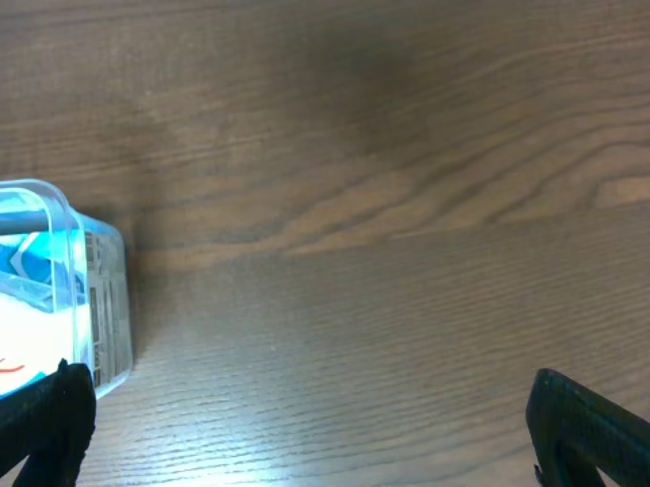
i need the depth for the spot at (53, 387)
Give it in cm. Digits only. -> 8.0
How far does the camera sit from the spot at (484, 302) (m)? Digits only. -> 0.310
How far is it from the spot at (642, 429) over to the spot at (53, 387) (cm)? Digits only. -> 10.1
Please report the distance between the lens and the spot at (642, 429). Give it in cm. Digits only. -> 6.9
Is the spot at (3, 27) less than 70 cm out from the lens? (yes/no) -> yes
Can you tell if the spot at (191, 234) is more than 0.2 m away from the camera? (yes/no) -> yes
